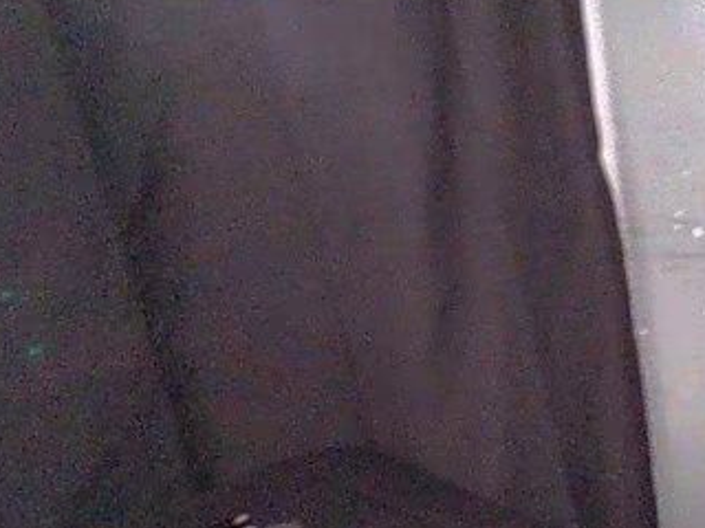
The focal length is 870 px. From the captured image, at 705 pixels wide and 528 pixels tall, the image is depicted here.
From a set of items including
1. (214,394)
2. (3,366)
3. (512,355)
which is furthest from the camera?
(512,355)

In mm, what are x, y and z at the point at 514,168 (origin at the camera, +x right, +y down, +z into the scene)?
(164, -96, 871)

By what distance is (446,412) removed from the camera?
3.022 feet

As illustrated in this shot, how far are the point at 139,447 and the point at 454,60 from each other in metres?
0.468

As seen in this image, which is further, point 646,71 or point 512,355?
point 512,355

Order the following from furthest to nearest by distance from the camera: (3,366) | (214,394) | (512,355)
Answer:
1. (512,355)
2. (214,394)
3. (3,366)

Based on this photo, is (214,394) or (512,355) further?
(512,355)

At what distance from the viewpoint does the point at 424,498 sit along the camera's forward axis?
2.347 feet

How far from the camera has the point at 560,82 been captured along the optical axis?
849 millimetres

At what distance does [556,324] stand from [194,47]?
17.71 inches

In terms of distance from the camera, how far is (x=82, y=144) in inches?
30.08

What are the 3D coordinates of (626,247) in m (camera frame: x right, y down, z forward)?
(0.293, -0.019, 0.903)

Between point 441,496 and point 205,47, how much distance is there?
0.435 m

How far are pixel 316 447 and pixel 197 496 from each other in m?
0.123

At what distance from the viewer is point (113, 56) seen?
766mm

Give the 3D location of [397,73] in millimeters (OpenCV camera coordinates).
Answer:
(45, -179, 836)

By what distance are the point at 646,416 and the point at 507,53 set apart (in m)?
0.428

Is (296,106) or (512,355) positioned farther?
(512,355)

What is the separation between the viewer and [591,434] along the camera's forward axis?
93.1 centimetres

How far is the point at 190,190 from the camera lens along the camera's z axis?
2.634 ft

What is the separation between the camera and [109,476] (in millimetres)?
808

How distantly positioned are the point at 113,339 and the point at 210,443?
136mm

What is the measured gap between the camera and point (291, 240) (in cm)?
83.9
